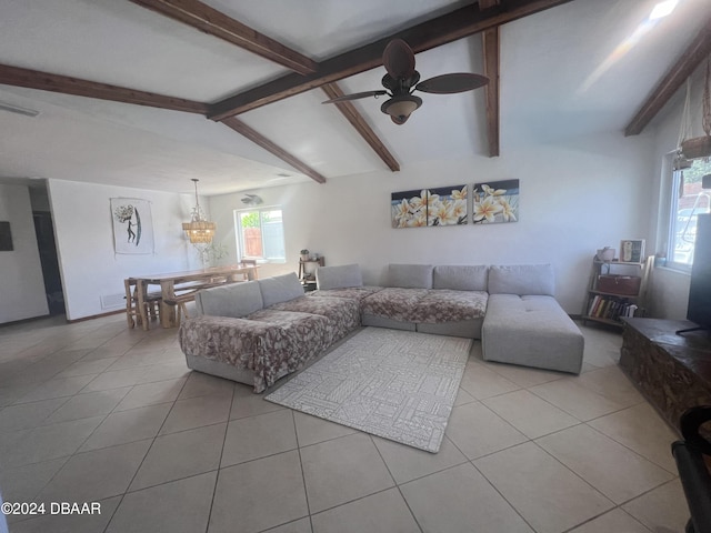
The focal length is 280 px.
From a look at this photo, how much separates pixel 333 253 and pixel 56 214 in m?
4.60

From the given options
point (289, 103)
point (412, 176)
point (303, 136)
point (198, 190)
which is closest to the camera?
point (289, 103)

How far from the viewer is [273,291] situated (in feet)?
11.8

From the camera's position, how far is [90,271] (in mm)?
4938

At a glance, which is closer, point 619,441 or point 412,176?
point 619,441

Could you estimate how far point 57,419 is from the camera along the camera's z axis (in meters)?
2.09

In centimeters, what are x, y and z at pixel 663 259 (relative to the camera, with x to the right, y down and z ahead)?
(338, -8, 304)

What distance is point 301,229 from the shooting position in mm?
5727

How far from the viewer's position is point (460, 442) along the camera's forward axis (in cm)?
171

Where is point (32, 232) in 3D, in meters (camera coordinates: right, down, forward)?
(-5.83, -0.61, 5.00)

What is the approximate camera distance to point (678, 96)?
266cm

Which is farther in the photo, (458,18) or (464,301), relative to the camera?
(464,301)

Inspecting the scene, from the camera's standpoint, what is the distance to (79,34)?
1.94m

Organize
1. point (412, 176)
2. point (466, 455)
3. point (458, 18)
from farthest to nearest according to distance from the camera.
point (412, 176) → point (458, 18) → point (466, 455)

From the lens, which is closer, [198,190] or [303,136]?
[303,136]

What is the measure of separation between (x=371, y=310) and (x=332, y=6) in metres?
3.08

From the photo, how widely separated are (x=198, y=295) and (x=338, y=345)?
63.1 inches

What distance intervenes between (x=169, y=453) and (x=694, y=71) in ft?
16.2

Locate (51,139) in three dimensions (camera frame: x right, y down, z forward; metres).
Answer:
(-3.45, -1.44, 3.15)

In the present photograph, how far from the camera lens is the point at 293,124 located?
3.55 m

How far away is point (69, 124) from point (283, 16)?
2.66 metres

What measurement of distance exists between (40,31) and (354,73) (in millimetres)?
2206

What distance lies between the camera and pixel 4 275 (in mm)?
4688
